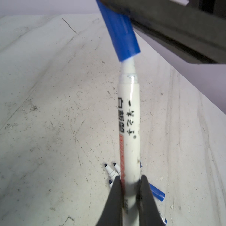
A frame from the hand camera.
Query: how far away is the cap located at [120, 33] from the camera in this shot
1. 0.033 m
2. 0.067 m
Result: 2.
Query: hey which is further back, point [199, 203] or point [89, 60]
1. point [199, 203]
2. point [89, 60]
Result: 2.
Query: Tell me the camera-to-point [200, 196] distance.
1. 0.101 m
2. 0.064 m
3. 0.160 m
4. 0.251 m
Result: 4.
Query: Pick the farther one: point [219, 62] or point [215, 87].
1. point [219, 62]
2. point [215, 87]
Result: 2.
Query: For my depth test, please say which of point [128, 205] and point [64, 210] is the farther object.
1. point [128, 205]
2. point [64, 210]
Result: 2.
